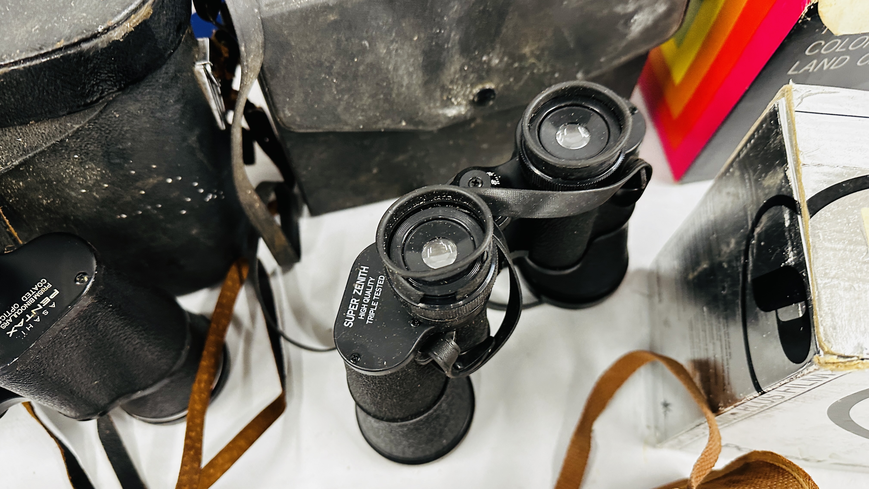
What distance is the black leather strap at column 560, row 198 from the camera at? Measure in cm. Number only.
33
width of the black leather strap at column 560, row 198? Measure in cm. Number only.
1
